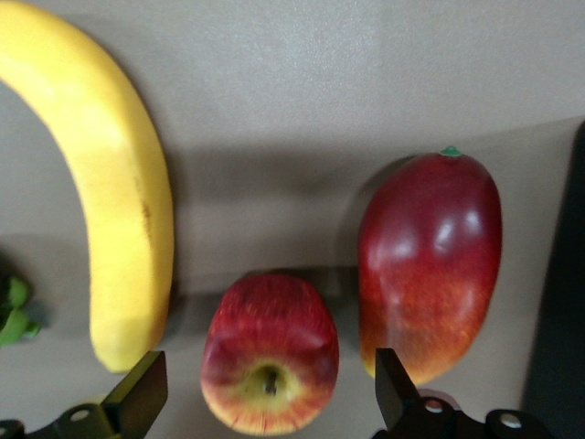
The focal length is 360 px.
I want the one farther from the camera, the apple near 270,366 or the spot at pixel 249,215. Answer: spot at pixel 249,215
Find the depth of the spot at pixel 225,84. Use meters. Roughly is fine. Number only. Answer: 0.17
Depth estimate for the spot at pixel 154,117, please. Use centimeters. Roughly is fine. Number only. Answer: 18
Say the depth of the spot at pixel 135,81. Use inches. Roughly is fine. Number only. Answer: 7
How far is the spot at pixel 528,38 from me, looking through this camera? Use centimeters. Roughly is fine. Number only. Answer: 17
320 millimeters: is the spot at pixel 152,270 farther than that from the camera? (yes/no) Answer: No.
